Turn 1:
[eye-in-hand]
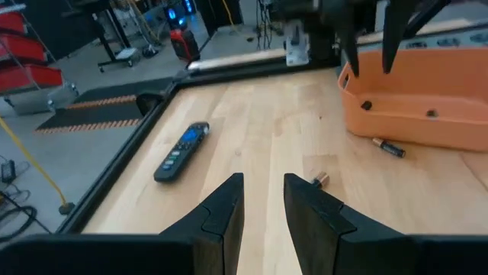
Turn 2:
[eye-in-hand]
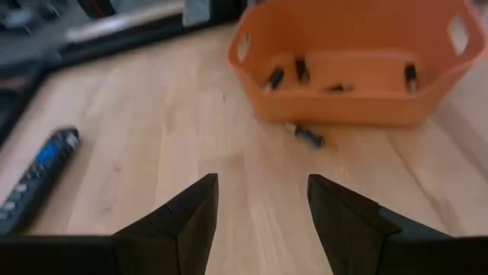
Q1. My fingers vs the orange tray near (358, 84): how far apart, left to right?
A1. 11.6 cm right, more or less.

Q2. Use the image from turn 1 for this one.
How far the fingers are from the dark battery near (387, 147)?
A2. Distance is 27.8 cm.

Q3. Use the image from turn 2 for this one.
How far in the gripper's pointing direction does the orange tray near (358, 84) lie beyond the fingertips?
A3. Approx. 18.6 cm.

